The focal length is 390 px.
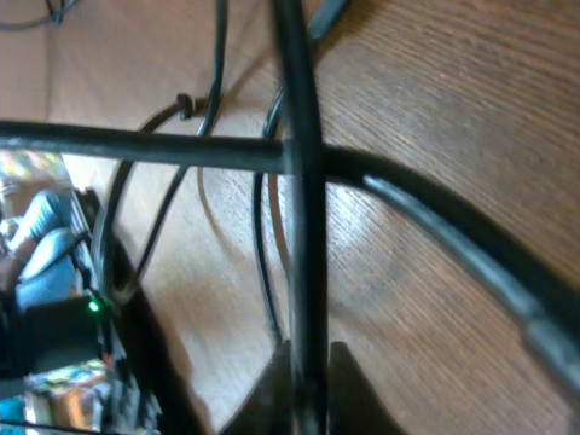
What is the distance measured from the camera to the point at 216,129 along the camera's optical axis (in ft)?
0.774

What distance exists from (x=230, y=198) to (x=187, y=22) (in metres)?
0.122

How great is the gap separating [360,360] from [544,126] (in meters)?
0.107

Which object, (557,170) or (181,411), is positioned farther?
(181,411)

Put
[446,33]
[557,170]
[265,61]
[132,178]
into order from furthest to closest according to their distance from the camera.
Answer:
[132,178] > [265,61] > [446,33] > [557,170]

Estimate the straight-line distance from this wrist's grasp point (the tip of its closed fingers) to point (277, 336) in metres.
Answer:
0.111

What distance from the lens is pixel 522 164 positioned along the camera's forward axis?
0.331 feet

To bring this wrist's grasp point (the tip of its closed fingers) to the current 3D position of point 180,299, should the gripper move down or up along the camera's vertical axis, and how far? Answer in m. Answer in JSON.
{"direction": "down", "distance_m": 0.027}

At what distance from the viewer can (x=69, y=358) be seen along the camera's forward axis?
0.346 m

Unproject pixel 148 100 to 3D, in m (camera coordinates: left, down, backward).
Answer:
(0.114, -0.094, -0.324)

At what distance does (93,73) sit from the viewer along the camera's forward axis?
0.460 m

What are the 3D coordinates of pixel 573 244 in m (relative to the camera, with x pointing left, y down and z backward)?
(-0.071, 0.007, -0.093)

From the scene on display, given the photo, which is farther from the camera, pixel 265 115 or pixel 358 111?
pixel 265 115

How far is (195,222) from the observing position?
10.64 inches

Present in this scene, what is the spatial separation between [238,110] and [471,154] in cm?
13.6

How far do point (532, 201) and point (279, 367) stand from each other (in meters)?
0.078

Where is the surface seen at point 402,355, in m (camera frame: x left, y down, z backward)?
(-0.041, 0.050, -0.138)

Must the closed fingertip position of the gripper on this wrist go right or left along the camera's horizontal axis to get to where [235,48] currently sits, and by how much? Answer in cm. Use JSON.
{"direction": "left", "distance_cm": 3.6}

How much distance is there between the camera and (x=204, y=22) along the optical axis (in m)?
0.238

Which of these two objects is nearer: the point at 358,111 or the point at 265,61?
the point at 358,111

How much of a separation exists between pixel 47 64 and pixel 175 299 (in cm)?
61.1

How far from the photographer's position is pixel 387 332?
0.143m

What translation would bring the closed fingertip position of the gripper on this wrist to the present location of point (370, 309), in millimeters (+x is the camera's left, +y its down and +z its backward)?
(-25, 1, -54)

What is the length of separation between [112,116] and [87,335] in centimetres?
21.4

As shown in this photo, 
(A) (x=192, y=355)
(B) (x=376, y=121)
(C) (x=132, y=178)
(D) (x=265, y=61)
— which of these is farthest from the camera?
(C) (x=132, y=178)

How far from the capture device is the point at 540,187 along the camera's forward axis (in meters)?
0.098

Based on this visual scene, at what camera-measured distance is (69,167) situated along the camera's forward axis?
61.1cm
